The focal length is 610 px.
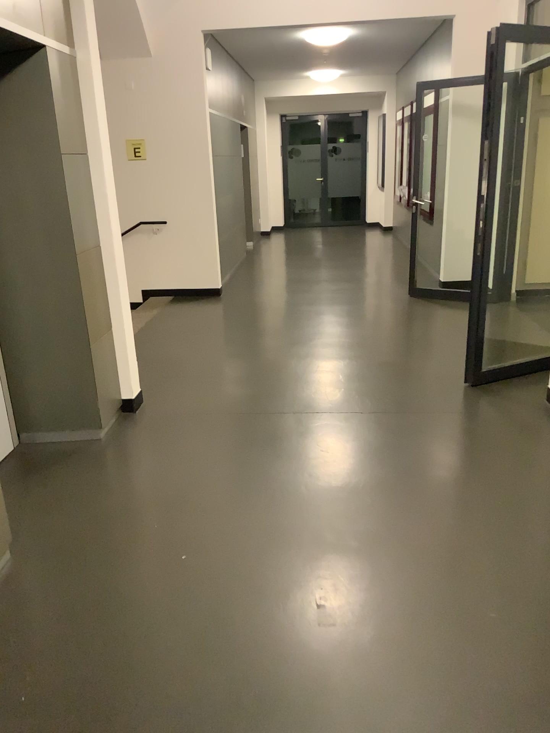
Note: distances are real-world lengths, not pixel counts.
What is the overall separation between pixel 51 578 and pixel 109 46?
128 inches

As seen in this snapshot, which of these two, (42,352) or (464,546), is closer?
(464,546)

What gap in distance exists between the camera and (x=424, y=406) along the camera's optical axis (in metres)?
3.80

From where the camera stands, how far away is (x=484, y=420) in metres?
3.57

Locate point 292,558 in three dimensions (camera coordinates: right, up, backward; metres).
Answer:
(0.07, -0.80, -2.43)

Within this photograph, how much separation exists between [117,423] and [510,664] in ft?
8.46

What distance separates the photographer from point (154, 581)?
2.34 metres

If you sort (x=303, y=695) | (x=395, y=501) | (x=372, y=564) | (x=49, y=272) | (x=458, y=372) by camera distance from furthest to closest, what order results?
(x=458, y=372), (x=49, y=272), (x=395, y=501), (x=372, y=564), (x=303, y=695)

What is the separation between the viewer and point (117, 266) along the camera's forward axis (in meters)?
3.72

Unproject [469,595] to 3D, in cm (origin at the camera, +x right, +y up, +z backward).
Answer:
(71, -85, -219)

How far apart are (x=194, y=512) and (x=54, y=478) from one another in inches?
33.9

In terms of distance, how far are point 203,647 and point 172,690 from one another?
19 centimetres

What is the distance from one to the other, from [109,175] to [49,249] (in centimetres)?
66

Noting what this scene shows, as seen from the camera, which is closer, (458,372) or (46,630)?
(46,630)

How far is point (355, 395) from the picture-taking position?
4031 millimetres

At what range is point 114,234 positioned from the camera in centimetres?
368

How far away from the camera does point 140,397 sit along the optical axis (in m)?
4.11

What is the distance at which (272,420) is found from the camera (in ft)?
12.1

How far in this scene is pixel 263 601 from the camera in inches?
86.4

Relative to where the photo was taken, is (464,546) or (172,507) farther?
(172,507)

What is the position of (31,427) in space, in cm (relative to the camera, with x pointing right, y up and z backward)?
(-141, -40, -354)

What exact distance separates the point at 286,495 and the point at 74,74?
7.86 ft

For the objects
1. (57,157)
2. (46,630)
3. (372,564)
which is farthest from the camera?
(57,157)
